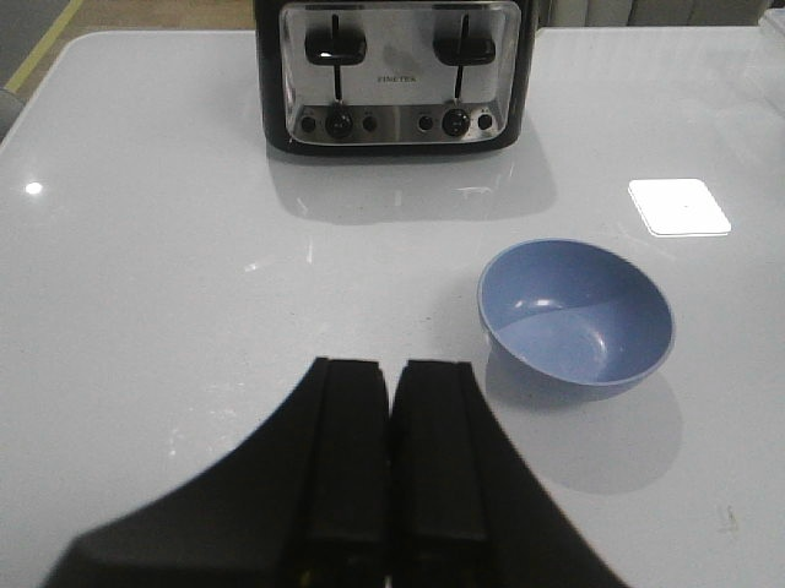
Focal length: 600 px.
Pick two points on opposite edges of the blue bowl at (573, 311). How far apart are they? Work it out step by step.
True size ≈ 13.3 cm
Edge pixels: (483, 275), (668, 349)
Size in pixels = √((668 − 483)² + (349 − 275)²) = 199 px
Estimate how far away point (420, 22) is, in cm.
53.1
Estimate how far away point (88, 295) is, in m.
0.491
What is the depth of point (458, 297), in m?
0.500
